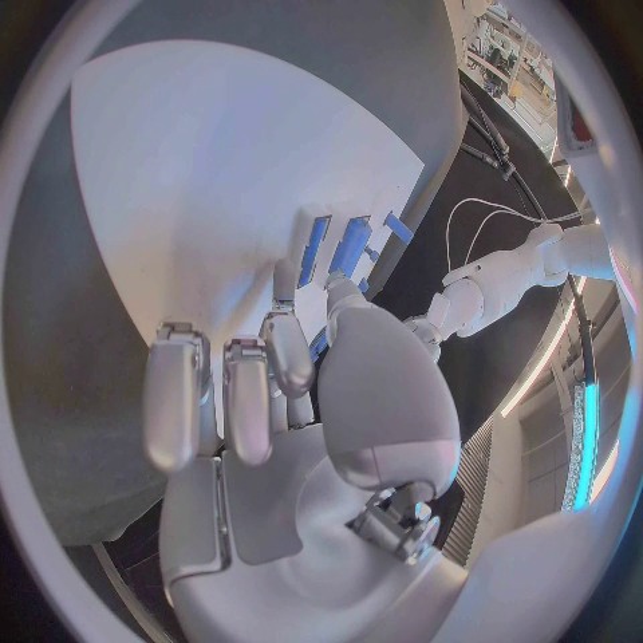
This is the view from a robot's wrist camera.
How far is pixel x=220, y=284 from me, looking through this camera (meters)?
It's 0.101 m away.
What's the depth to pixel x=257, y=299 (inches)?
5.5 in from the camera.
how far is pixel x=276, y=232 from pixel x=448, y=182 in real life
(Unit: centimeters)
Roughly 72.8 cm.
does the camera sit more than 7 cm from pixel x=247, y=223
yes
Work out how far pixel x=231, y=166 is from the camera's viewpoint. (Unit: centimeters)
Roughly 6.4 cm from the viewpoint.
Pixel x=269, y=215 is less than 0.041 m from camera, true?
no
